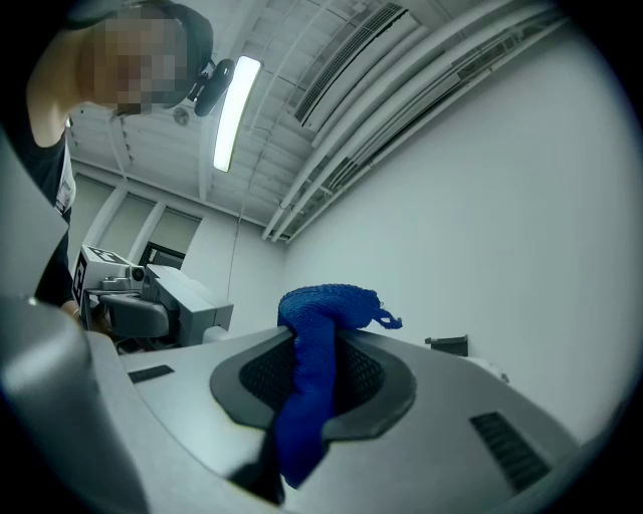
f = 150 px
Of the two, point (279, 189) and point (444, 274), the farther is point (279, 189).
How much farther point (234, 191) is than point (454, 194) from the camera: 1.4 meters.
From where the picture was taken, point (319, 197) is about 2.1 meters away.
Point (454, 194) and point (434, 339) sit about 0.7 meters from each other.
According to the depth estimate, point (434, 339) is 0.5 meters from the camera.
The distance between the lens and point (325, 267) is 1.5 meters.
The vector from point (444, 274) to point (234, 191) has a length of 2.6 meters.
